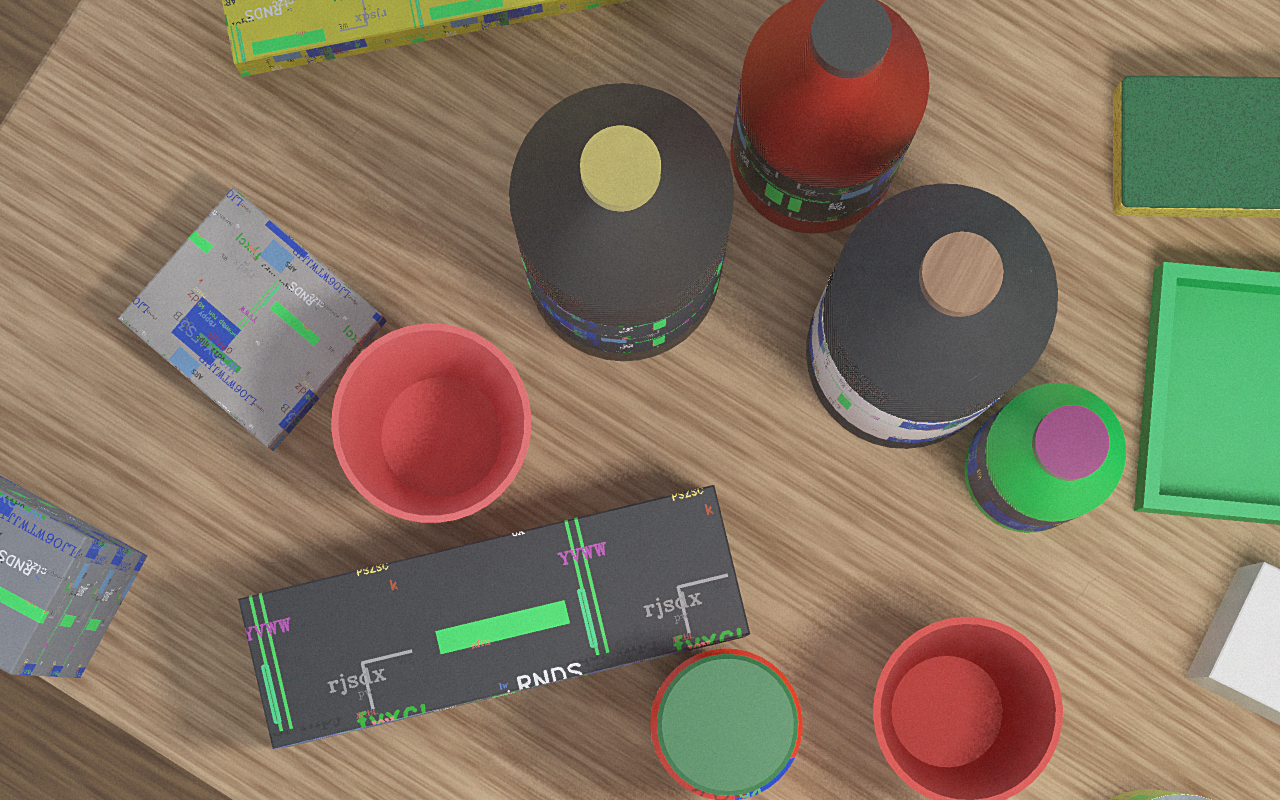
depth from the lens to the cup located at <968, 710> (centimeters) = 168
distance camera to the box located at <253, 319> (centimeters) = 167
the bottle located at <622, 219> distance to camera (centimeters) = 141
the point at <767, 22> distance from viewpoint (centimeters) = 152
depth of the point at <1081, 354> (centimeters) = 170
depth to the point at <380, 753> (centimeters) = 168
